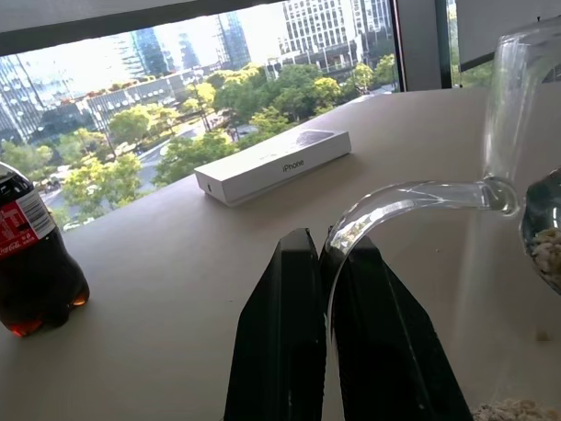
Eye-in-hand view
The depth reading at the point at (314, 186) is 37.7cm.
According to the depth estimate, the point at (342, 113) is 67.2cm from the camera.
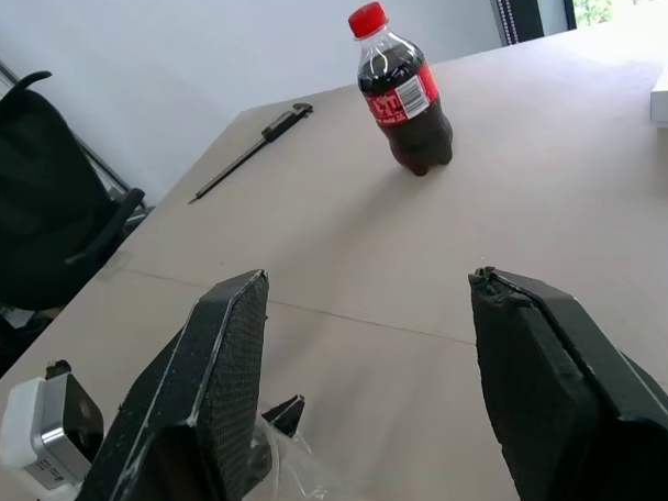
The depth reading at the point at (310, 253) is 41.0cm.
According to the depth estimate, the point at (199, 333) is 6.9cm from the camera.
